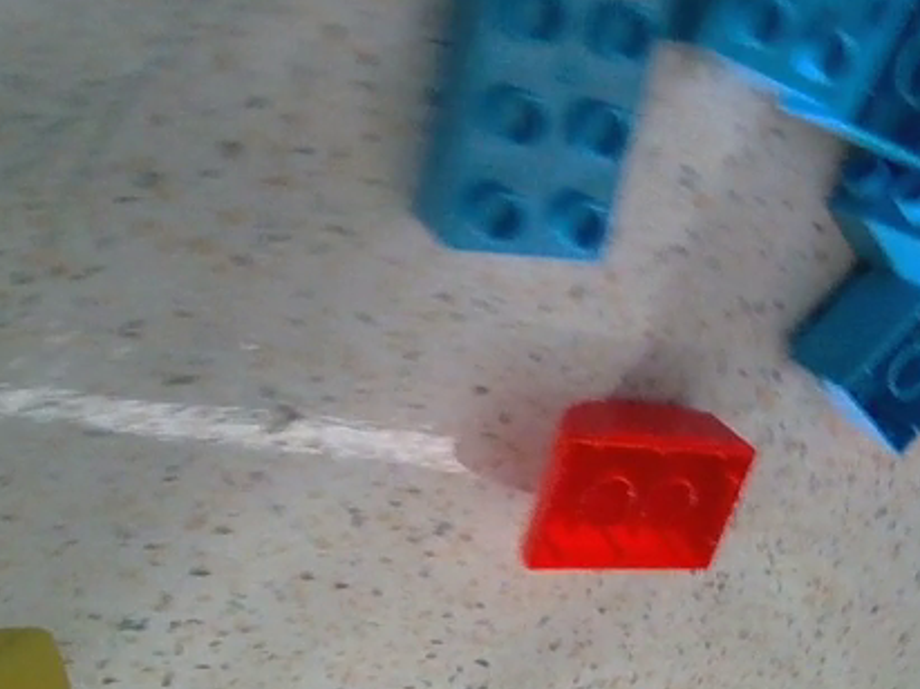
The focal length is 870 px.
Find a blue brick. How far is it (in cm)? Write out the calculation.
Pixel: (551, 52)
Edge pixels: (444, 32), (645, 77)
Apparent size = √((645 − 444)² + (77 − 32)²) = 206 px
Physical size ≈ 3.5 cm
Depth = focal length × physical size ÷ apparent size = 870 × 3.5 ÷ 206 = 14.8 cm
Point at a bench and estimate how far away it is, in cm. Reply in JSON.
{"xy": [104, 164], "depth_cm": 14.2}
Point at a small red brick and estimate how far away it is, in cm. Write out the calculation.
Pixel: (636, 484)
Edge pixels: (637, 399), (637, 569)
Apparent size = 569 − 399 = 170 px
Physical size ≈ 3.7 cm
Depth = focal length × physical size ÷ apparent size = 870 × 3.7 ÷ 170 = 18.9 cm
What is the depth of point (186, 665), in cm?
18.9
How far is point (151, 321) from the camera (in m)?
0.155
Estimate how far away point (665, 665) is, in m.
0.246
